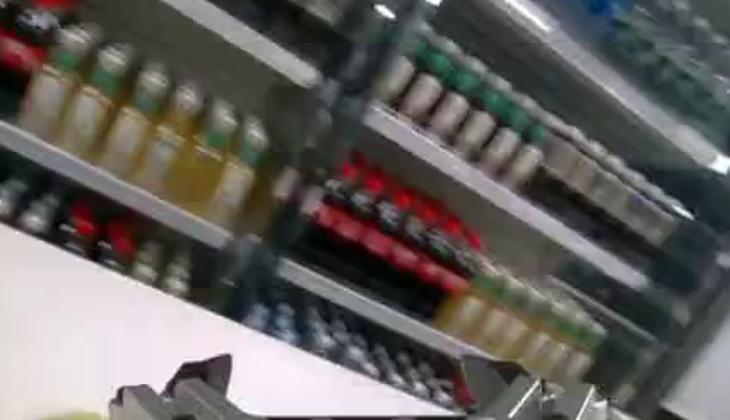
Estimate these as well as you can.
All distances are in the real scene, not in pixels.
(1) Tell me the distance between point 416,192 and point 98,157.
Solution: Point 416,192 and point 98,157 sit about 0.74 m from each other.
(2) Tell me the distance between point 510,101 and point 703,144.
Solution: Point 510,101 and point 703,144 sit about 0.55 m from each other.
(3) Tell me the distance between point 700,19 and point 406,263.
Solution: Point 700,19 and point 406,263 sit about 0.94 m from each other.
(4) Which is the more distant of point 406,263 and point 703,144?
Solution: As for point 406,263 and point 703,144, the farther away is point 703,144.
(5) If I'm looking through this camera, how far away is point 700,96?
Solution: Measured from the camera, point 700,96 is 1.48 m away.
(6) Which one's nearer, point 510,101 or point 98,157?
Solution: Of point 98,157 and point 510,101, the one nearer the lens is point 98,157.
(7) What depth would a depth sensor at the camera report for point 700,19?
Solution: The camera depth at point 700,19 is 1.44 m.
